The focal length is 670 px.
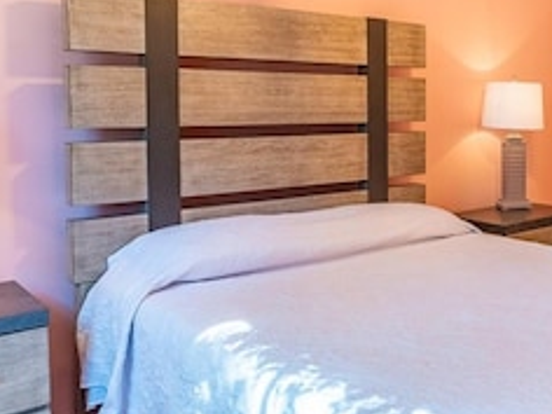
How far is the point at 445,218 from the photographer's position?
275 centimetres

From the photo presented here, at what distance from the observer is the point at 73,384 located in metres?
2.67

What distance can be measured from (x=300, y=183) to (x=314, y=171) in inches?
3.3

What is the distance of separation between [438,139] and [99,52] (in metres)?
1.78

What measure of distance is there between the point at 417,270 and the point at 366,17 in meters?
1.39

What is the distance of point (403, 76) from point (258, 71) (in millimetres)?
854

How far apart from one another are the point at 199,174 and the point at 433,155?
54.8 inches

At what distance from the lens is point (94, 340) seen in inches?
91.9

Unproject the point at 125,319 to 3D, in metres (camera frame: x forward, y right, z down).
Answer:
(2.11, -0.40, 0.31)

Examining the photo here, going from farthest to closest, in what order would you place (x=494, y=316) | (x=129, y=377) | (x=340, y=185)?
1. (x=340, y=185)
2. (x=129, y=377)
3. (x=494, y=316)

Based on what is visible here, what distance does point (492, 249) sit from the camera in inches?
97.0

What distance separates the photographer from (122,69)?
8.06 ft

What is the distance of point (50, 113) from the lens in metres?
2.51

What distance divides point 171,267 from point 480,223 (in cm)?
159

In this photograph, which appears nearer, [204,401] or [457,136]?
[204,401]

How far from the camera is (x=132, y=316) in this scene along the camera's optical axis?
2091 millimetres

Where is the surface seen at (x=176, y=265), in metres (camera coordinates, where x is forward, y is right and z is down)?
(2.15, -0.27, 0.16)

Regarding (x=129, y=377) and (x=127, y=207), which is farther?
(x=127, y=207)

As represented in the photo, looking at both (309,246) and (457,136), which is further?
(457,136)

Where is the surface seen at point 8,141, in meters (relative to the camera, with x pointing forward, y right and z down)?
(2.45, -0.85, -0.23)

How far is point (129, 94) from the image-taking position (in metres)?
2.48

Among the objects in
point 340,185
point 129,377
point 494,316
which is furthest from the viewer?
point 340,185

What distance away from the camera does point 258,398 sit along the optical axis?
149 cm
